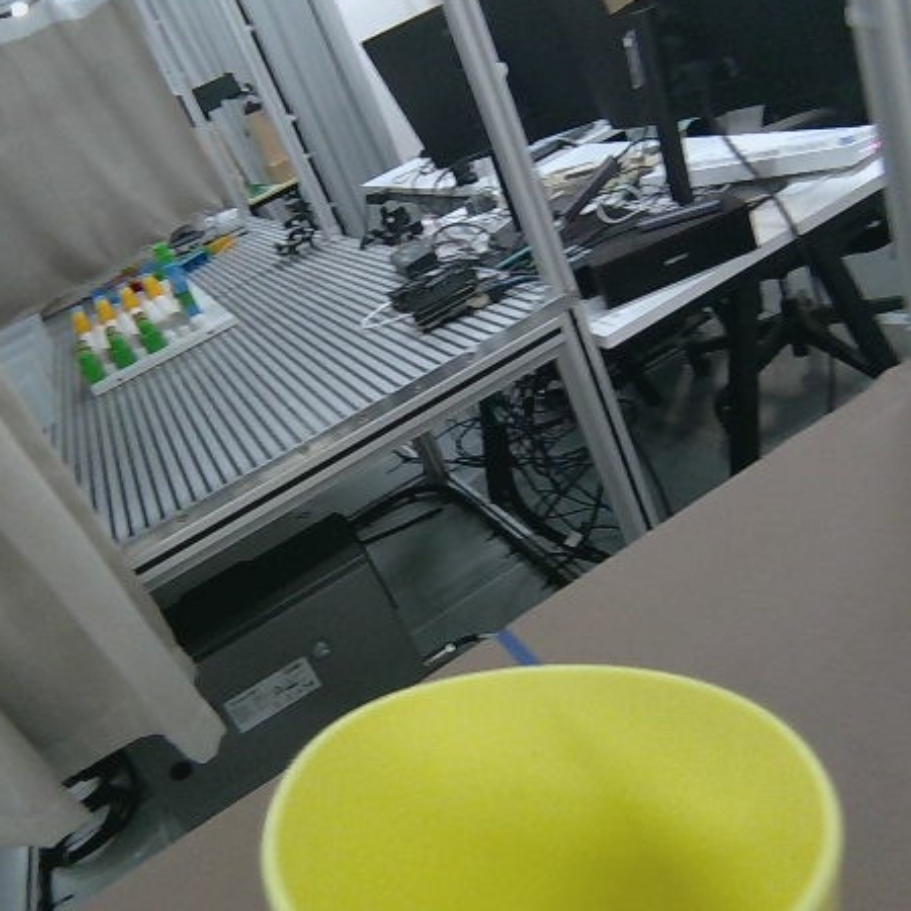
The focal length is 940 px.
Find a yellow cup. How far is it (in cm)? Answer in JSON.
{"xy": [553, 788], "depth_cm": 15.7}
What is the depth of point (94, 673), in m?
0.874
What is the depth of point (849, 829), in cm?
40.7
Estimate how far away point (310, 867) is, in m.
0.131
